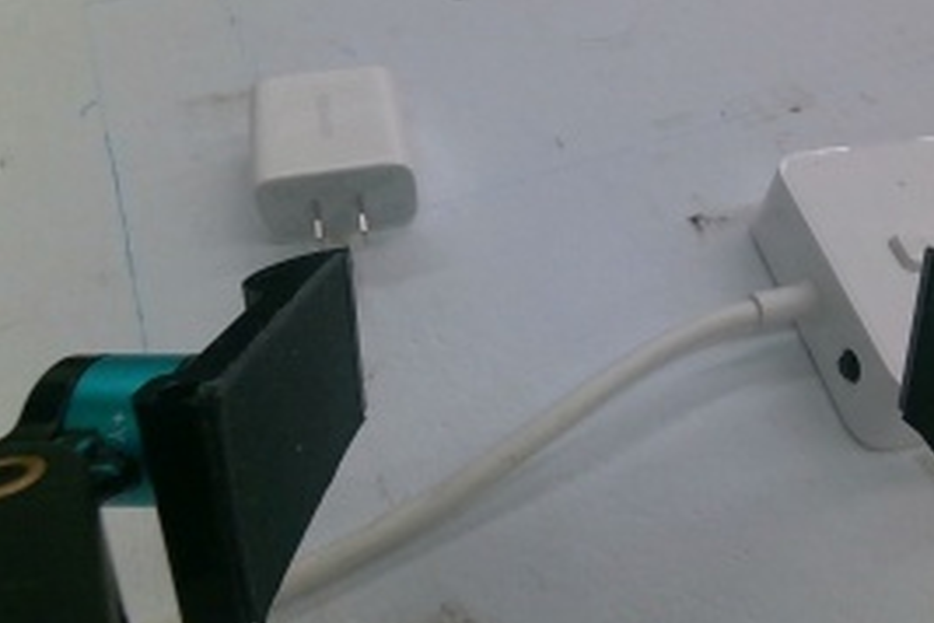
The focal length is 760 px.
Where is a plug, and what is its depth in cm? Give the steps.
Location: (323, 152)
Endpoints: (254, 162), (404, 145)
Apparent size = sqrt((404 - 254)^2 + (162 - 145)^2) = 151 px
Actual size: about 4.3 cm
Distance from the camera = focal length * actual size / apparent size = 760 * 4.3 / 151 = 21.6 cm
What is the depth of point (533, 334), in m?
0.222
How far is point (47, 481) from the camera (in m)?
0.063
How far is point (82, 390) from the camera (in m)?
0.076
